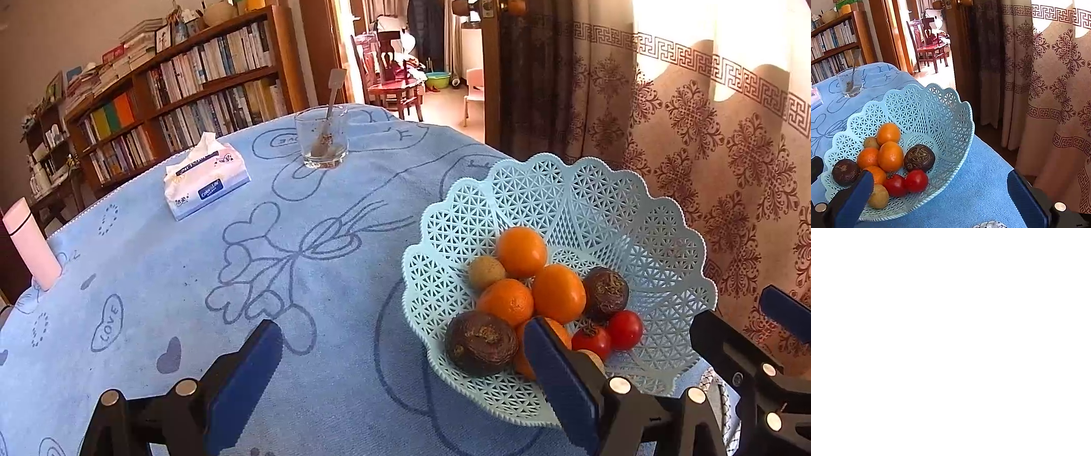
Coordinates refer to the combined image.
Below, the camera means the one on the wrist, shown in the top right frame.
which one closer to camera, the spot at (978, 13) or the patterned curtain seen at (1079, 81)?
Comparing the spot at (978, 13) with the patterned curtain seen at (1079, 81), the nearer to the camera is the patterned curtain seen at (1079, 81).
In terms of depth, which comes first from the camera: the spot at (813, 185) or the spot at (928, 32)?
Of the spot at (813, 185) and the spot at (928, 32), the lower depth value goes to the spot at (813, 185).
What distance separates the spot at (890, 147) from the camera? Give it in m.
The range from the camera to the spot at (890, 147) is 0.202 m.
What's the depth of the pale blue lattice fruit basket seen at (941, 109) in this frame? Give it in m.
The camera is separated from the pale blue lattice fruit basket seen at (941, 109) by 0.246 m.
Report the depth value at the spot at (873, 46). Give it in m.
The range from the camera to the spot at (873, 46) is 1.310 m.
